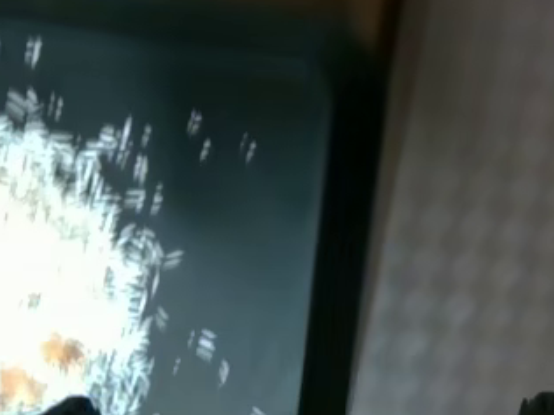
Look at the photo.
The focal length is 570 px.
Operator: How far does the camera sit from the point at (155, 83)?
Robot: 8.3 in
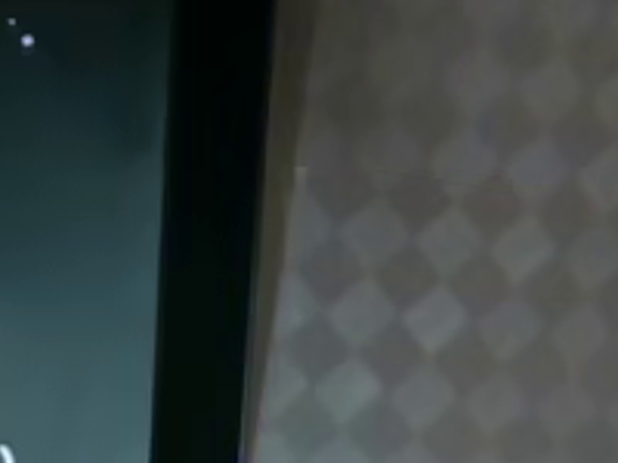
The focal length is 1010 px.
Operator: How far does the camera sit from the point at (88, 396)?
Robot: 8.2 in
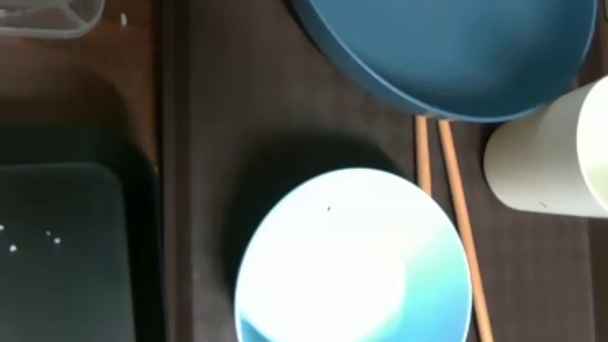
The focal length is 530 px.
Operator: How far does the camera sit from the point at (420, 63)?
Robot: 12.4 in
